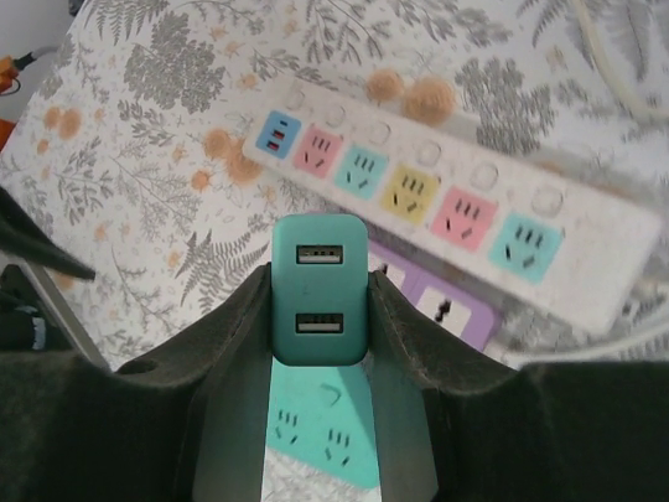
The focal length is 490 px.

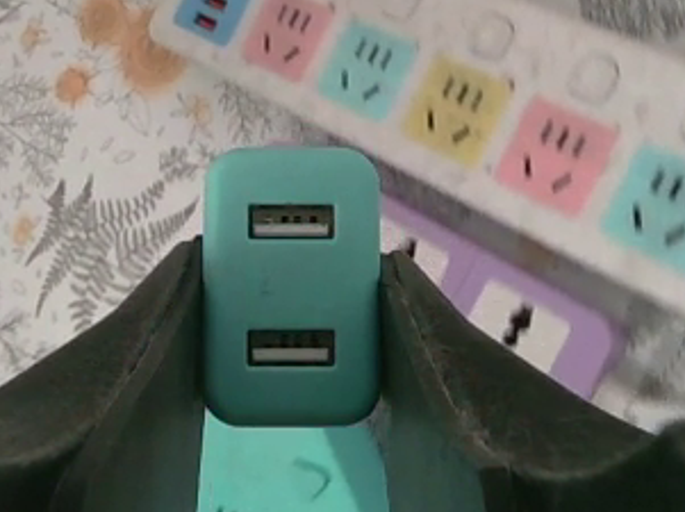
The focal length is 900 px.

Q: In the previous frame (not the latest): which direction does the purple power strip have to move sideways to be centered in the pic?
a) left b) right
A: a
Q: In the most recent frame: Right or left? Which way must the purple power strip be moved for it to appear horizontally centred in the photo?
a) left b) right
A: a
